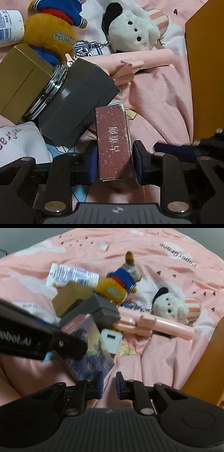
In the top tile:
Query: The grey case at pixel x=78, y=99 or the small picture box at pixel x=115, y=147: which one is nearer the camera?
Result: The small picture box
Query: Not the length, the width: how wide is the small picture box at pixel x=115, y=147? Answer in centimetres.
Result: 2 cm
